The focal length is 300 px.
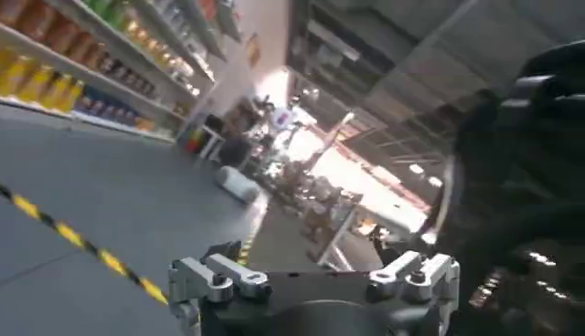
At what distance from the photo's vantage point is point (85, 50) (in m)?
1.904

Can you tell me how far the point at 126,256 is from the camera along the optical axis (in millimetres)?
1213

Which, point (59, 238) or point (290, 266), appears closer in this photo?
point (59, 238)

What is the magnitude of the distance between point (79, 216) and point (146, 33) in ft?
6.466

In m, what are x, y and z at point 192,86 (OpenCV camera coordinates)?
(-1.382, -1.166, 4.015)

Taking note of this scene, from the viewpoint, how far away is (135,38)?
2358mm

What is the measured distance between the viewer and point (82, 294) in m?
0.886

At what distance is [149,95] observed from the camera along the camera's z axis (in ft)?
10.386

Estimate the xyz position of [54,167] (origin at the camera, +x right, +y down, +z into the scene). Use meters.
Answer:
(-1.231, -0.033, 1.523)

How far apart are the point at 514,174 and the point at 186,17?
9.725ft

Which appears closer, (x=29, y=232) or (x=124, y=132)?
(x=29, y=232)

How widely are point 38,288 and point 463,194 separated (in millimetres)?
1107

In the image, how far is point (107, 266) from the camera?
1.078 meters

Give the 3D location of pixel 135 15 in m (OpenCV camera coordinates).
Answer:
(-1.245, -1.225, 2.323)

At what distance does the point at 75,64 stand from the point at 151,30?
0.942 m

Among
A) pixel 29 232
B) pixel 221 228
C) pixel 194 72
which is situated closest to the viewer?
pixel 29 232

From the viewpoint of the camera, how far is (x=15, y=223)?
3.227ft

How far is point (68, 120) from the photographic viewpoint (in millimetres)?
2137

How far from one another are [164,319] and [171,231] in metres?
0.770

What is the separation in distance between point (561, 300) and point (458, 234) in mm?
189

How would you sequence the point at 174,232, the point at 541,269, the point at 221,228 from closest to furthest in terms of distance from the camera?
the point at 541,269 → the point at 174,232 → the point at 221,228

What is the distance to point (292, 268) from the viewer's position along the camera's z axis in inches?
102.79

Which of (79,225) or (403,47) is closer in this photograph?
(79,225)
